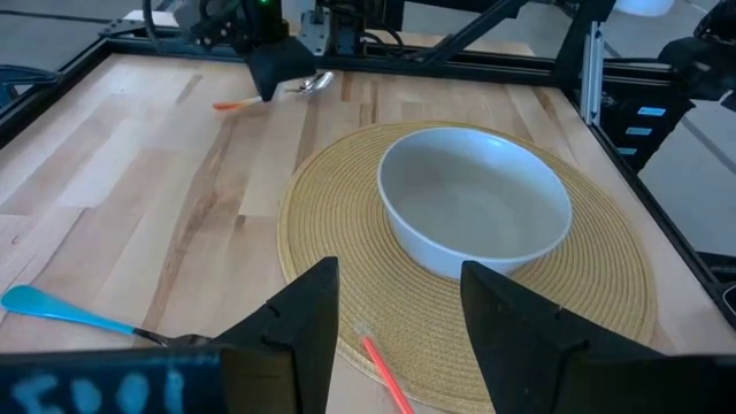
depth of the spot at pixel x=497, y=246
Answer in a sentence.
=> It's about 35.2 cm away.
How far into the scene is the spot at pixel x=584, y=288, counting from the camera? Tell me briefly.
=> 33.5 cm.
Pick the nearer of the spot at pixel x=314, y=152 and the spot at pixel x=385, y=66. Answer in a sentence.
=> I'd say the spot at pixel x=314, y=152.
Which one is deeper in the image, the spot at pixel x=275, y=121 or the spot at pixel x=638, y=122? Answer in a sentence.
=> The more distant is the spot at pixel x=638, y=122.
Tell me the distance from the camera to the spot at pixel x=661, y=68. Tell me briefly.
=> 63.1 cm from the camera.
